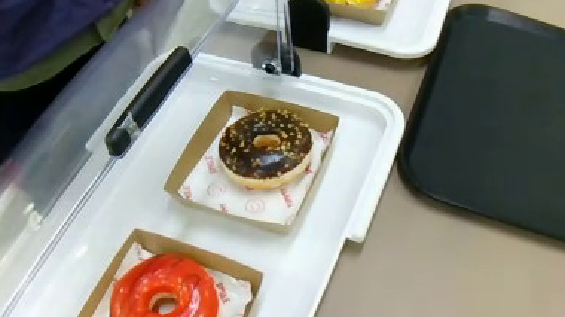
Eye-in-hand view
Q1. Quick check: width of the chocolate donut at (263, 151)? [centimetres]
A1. 9.2 cm

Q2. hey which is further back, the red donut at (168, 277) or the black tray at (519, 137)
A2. the black tray

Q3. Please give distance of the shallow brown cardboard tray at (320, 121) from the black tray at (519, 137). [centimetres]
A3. 22.4 cm

